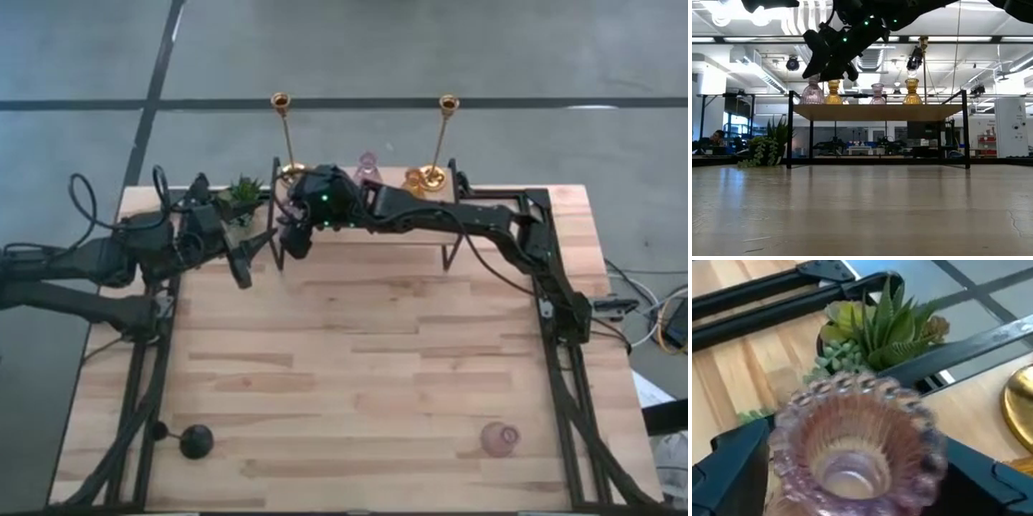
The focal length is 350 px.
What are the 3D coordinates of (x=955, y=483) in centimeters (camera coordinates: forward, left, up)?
(7.8, -1.9, -2.0)

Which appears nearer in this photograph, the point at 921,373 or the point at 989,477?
the point at 989,477

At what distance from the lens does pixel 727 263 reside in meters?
0.501

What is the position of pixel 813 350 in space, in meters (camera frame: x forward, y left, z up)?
(0.410, 0.058, 0.045)

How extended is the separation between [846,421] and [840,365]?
0.754ft

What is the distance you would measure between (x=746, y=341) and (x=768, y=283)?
92 mm

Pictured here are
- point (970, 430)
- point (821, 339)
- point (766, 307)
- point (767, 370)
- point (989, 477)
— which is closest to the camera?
point (989, 477)

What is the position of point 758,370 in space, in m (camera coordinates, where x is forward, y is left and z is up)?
(0.388, 0.117, 0.020)

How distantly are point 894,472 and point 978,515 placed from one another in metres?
0.021

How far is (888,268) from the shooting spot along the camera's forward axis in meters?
1.955

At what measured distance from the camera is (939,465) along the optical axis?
80mm

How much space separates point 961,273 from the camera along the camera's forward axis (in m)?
1.946

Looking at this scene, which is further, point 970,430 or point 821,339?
point 821,339

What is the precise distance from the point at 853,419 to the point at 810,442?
0.48 inches

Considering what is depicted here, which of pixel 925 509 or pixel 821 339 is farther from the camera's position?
pixel 821 339

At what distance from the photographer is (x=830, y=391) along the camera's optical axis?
0.285 feet

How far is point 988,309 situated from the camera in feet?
5.832

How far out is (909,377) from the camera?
0.548 ft

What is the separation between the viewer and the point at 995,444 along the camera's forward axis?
0.606 ft

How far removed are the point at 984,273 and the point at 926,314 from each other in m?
1.838

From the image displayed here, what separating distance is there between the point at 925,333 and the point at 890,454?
221 mm

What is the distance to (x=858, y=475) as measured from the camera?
0.292 ft

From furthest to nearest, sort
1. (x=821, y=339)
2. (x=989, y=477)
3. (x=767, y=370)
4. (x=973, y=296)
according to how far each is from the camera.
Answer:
(x=973, y=296), (x=767, y=370), (x=821, y=339), (x=989, y=477)
